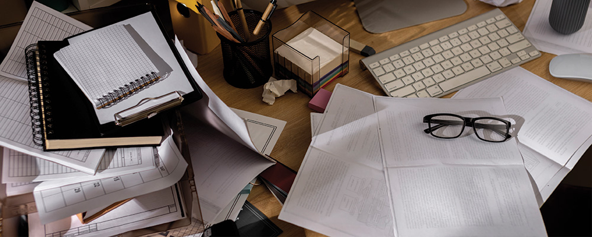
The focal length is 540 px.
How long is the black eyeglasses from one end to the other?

130 mm.

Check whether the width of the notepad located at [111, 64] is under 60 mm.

No.

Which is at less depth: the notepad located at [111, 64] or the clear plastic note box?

The notepad is closer to the camera.

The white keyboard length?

Roughly 269 mm.

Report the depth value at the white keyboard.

The white keyboard sits about 940 mm away.

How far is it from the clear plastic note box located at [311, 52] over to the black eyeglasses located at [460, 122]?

Looks like 255 mm.

